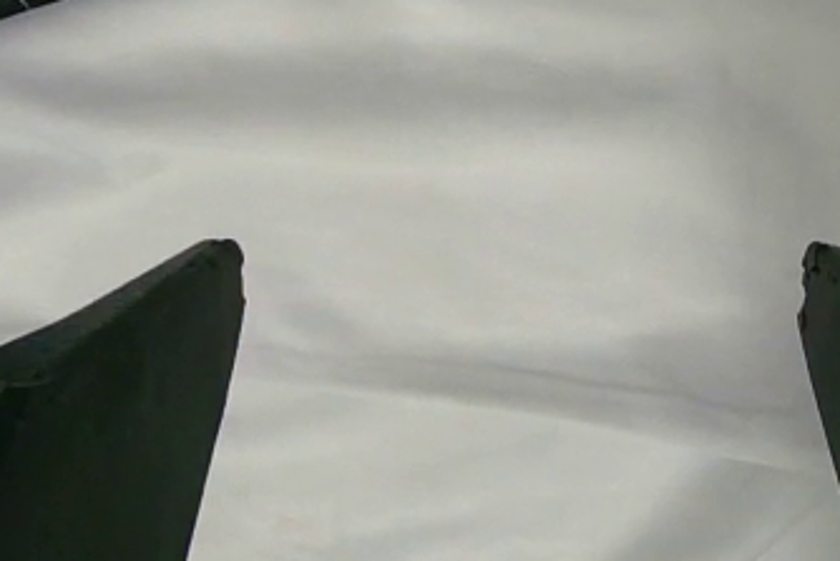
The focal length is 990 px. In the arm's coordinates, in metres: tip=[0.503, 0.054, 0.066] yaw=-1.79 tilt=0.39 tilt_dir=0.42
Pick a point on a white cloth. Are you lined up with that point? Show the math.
White cloth: at (524, 142)
Spot straight below the gripper: (582, 94)
Offset right in the image ≈ -0.012 m
Offset up in the image ≈ -0.014 m
Image right, in the arm's axes = (cos(yaw), sin(yaw)) = (cos(-1.79), sin(-1.79)) = (-0.217, -0.976)
Image up, in the arm's axes = (-sin(yaw), cos(yaw)) = (0.976, -0.217)
Move = offset right × image right + offset up × image up = -0.012 × (-0.217, -0.976) + (-0.014) × (0.976, -0.217) = (-0.011, 0.015) m
Goal = tip + move = (0.503, 0.054) + (-0.011, 0.015) = (0.492, 0.069) m
Distance to move = √((-0.011)² + 0.015²) = 0.019 m
Lined up (within 0.02 m)? 0.019 < 0.02, so yes
